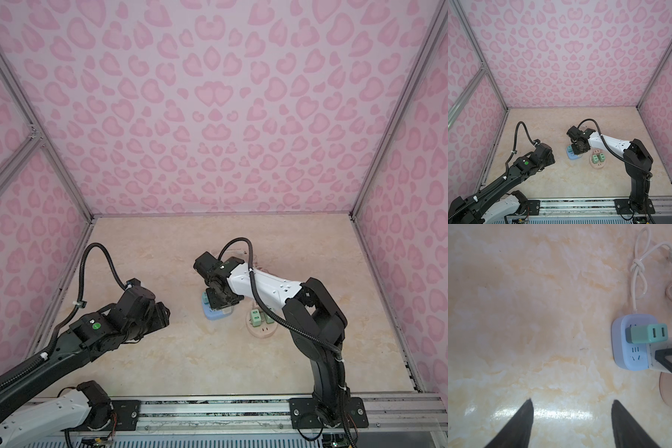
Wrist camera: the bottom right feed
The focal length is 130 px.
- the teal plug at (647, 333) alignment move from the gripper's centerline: 11.3 centimeters to the right, then 0.6 centimeters up
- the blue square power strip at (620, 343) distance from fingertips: 15.9 centimeters
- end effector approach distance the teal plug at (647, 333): 10.6 centimeters
